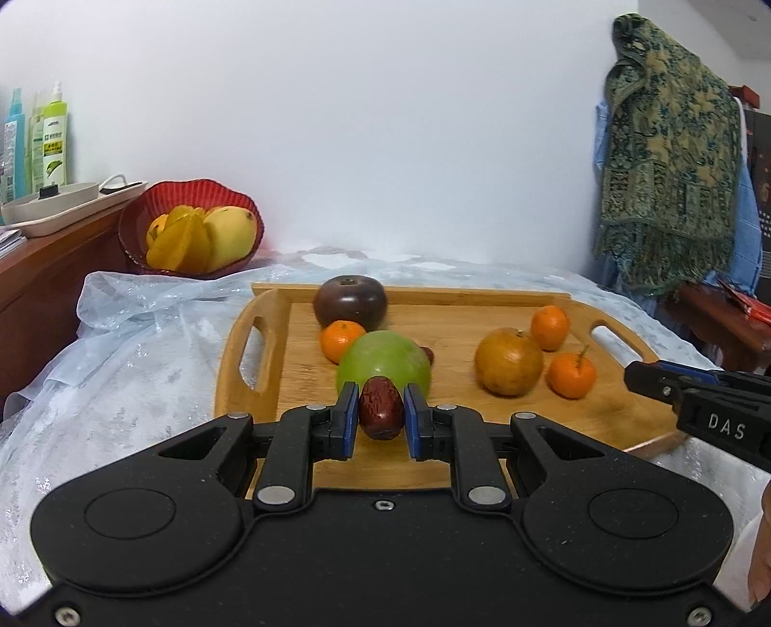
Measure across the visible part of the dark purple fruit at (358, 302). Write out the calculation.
Actual size ≈ 6.5 cm
Edge pixels: (313, 299), (387, 305)
Size in the image = sqrt((387 - 313)^2 + (305 - 299)^2) = 74 px
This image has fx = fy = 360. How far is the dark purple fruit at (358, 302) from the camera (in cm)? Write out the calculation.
Distance from the camera = focal length * actual size / size in the image = 360 * 6.5 / 74 = 31.6 cm
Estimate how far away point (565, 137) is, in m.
0.64
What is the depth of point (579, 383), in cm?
24.6
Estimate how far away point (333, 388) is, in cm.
25.2
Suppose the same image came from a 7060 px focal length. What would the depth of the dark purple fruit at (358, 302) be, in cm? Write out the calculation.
Distance from the camera = focal length * actual size / size in the image = 7060 * 6.5 / 74 = 620.1 cm
